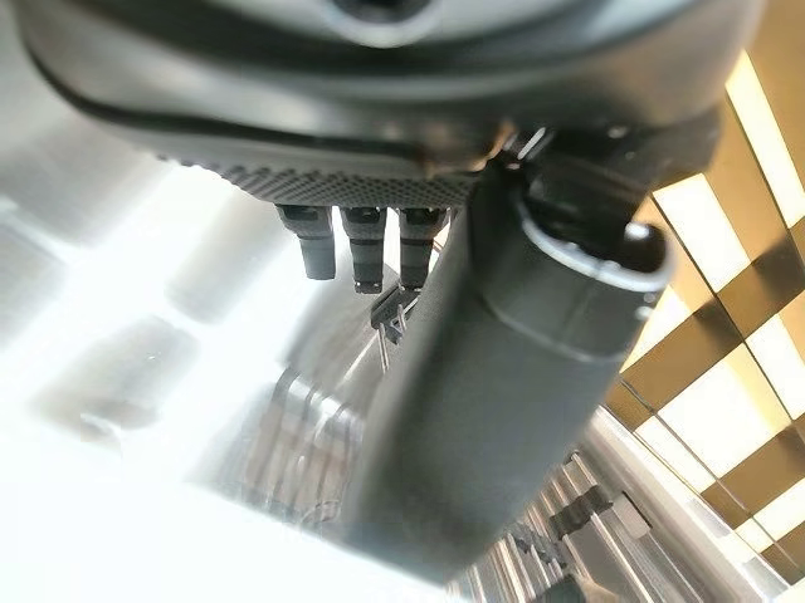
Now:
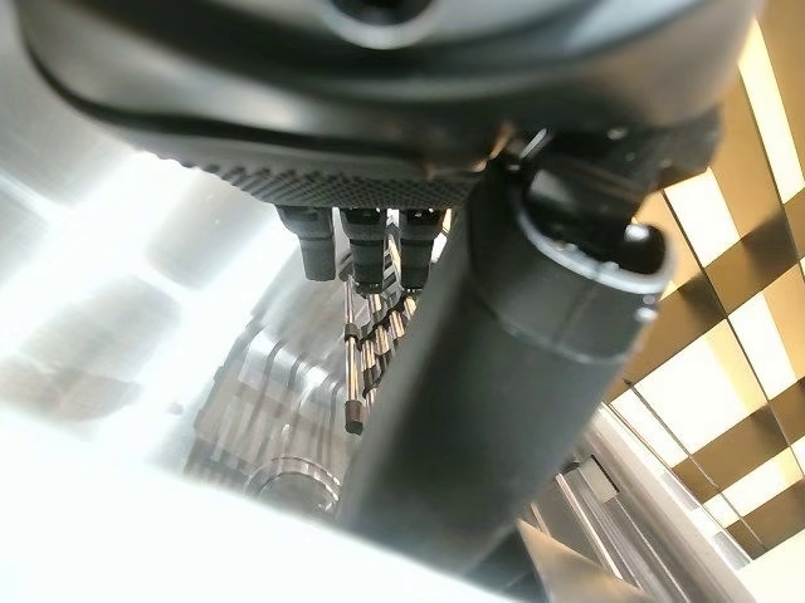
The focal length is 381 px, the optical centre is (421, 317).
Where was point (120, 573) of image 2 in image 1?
out of view
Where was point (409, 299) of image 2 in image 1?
hidden
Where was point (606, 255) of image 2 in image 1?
on the gripper
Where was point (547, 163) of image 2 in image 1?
on the gripper
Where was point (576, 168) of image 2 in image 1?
on the gripper
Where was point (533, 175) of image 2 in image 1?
on the gripper
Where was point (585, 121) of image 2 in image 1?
on the gripper
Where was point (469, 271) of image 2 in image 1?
on the gripper
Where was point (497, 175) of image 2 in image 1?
on the gripper
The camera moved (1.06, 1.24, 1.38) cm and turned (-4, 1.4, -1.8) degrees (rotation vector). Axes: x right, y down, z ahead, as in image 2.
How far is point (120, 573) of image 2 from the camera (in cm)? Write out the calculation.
In image 1: out of view, so can't triangulate
Depth ≈ 13.2 cm
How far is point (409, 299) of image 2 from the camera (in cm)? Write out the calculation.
In image 1: hidden, so can't triangulate
Depth ≈ 23.0 cm
